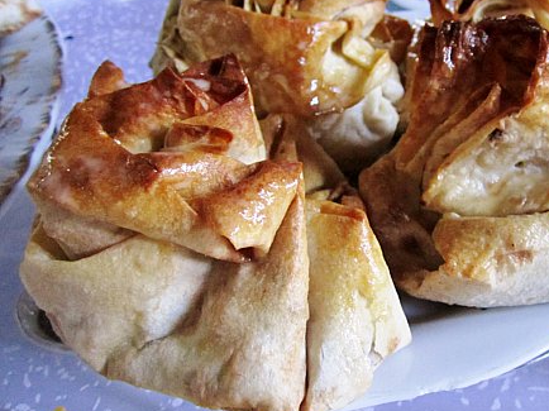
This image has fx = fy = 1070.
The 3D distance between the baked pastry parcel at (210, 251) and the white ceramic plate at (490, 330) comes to 10.5 centimetres.
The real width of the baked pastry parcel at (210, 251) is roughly 10.8 centimetres.
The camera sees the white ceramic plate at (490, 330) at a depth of 38.8 centimetres.
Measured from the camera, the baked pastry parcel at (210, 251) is 36.3 centimetres away.
